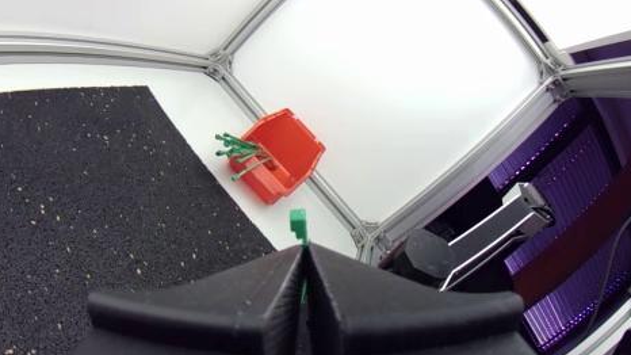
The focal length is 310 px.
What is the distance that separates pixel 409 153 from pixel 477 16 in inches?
17.47

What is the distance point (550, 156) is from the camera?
2125 millimetres

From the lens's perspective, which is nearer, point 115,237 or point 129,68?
point 115,237

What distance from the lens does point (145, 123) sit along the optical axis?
46.3 centimetres

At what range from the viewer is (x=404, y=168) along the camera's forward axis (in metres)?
0.836

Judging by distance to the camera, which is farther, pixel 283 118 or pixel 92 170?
pixel 283 118

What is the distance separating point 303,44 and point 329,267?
2.777ft

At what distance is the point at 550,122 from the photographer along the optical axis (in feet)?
7.119

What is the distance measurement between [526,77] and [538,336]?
3.598 metres

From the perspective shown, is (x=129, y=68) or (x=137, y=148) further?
(x=129, y=68)

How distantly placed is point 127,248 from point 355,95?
68.6 cm

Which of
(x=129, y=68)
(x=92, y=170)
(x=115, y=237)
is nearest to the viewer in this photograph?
(x=115, y=237)

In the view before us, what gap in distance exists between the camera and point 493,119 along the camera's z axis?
2.435ft

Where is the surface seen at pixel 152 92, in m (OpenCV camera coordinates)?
(-0.340, -0.175, 0.559)

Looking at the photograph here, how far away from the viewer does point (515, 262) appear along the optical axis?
93.72 inches

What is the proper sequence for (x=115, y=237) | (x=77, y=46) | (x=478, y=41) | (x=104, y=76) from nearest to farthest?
(x=115, y=237)
(x=77, y=46)
(x=104, y=76)
(x=478, y=41)

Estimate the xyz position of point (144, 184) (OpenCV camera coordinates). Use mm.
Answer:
(-239, 12, 382)

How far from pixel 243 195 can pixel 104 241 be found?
0.323 metres

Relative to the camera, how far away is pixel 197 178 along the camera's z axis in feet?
1.602

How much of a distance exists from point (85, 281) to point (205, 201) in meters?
0.253

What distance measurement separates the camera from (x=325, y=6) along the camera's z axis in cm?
77.4

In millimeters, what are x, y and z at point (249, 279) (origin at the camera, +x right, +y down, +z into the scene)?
(-14, 22, 63)

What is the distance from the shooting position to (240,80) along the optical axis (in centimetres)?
88.8
